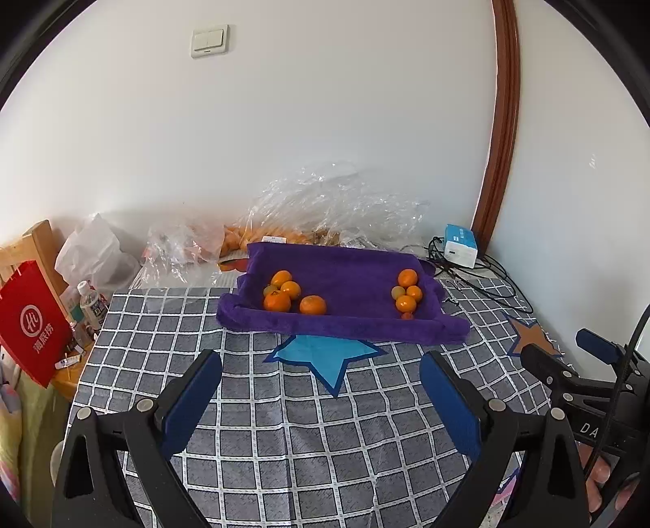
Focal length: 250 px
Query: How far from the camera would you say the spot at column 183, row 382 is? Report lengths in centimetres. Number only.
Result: 7.8
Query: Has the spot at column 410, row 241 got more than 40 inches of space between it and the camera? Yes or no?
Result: No
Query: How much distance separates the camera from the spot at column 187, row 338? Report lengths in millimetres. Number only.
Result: 341
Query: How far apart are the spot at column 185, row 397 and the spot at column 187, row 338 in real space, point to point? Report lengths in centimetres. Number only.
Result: 31.5
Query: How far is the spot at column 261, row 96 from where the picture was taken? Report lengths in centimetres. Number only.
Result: 44.0
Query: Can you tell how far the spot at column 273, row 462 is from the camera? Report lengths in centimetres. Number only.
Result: 21.2
